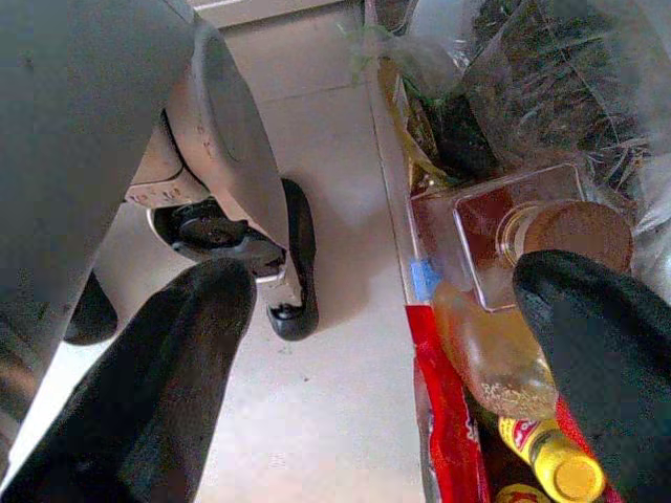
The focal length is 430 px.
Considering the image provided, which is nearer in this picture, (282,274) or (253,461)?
(282,274)

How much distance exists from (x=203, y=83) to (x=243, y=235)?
0.13 metres

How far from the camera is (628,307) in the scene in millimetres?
70

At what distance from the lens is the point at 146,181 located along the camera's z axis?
0.22 meters

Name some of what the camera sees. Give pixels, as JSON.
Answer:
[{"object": "brown-lidded jar", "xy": [577, 232]}]

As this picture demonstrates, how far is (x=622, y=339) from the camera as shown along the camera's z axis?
6.8 centimetres

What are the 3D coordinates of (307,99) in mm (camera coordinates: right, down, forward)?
(-35, -187, 531)

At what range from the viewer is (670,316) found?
0.07 meters

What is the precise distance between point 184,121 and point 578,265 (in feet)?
0.57

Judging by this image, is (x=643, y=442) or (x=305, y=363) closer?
(x=643, y=442)

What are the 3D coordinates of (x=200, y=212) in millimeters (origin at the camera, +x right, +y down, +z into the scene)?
(-88, -24, 277)

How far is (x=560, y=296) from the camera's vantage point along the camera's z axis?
83 mm

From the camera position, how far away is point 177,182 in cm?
22.1

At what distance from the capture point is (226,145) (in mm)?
220

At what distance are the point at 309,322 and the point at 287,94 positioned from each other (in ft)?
0.96

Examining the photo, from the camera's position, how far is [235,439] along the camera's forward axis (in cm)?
57.6

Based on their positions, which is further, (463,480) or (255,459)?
(255,459)
